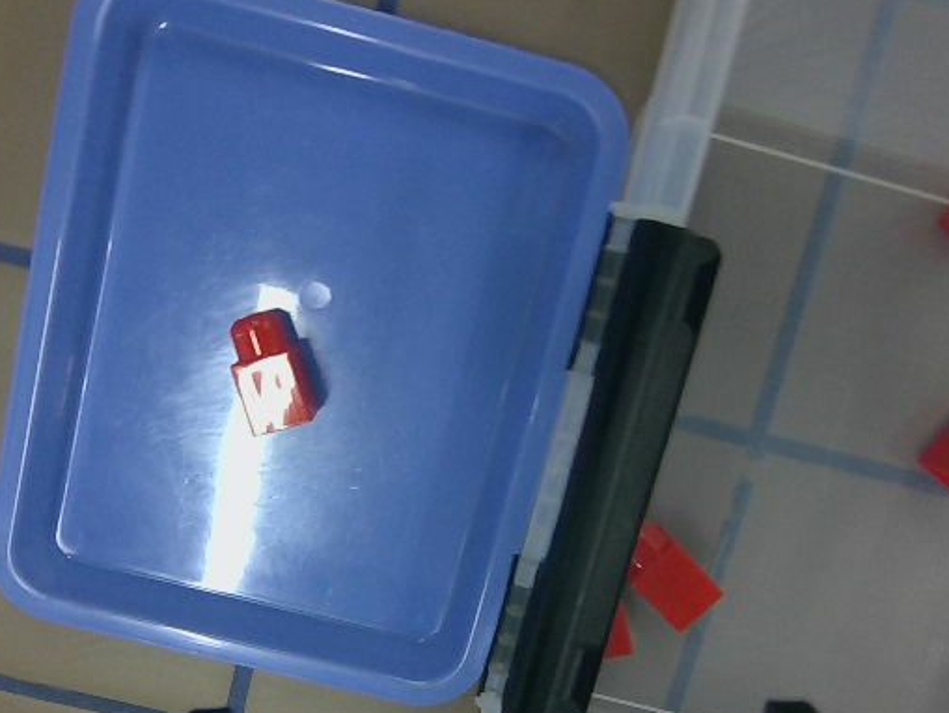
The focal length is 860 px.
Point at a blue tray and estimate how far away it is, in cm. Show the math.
Position in the image: (125, 185)
Edge pixels: (209, 656), (370, 12)
Apparent span = √((370 - 209)² + (656 - 12)²) = 664 px
Real span ≈ 32.5 cm
Depth = focal length × real span / apparent span = 860 × 32.5 / 664 = 42.1 cm
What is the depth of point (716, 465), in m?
0.461
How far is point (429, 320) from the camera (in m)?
0.446
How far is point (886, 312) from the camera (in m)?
0.447
